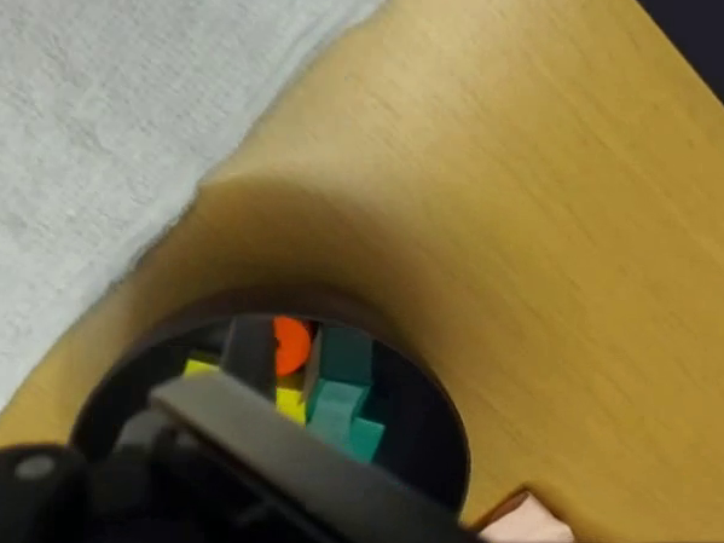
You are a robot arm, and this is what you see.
What's the depth to the bowl at (x=435, y=444)?
A: 41.3 cm
B: 19.5 cm
C: 9.2 cm
A: 41.3 cm
Give the depth of pixel (x=380, y=85) relative to the camera.
A: 36.8 cm
B: 17.9 cm
A: 36.8 cm
What's the camera depth reading for pixel (x=693, y=381)?
A: 17.8 cm
B: 45.0 cm
C: 28.3 cm
D: 11.2 cm
B: 45.0 cm
